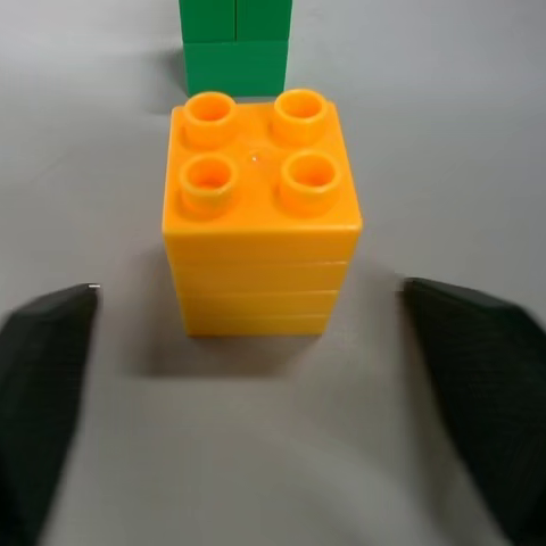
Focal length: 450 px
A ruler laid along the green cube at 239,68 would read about 2.9 cm.
